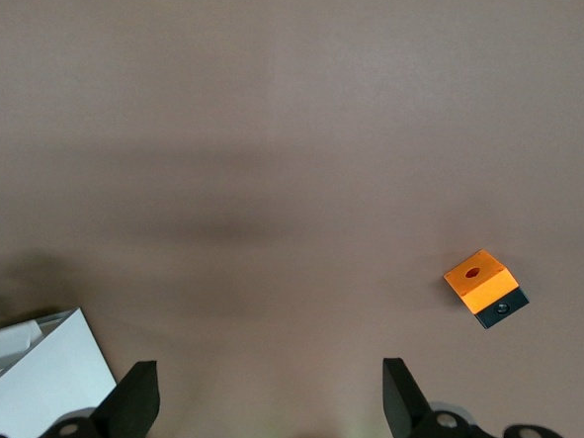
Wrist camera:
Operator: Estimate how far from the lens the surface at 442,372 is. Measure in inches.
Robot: 25.0
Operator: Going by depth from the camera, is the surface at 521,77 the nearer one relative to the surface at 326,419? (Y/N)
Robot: Y
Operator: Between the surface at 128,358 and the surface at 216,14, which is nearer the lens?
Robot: surface at 216,14
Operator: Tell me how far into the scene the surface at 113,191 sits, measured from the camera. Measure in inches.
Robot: 22.5
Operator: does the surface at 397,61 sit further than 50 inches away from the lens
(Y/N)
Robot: N
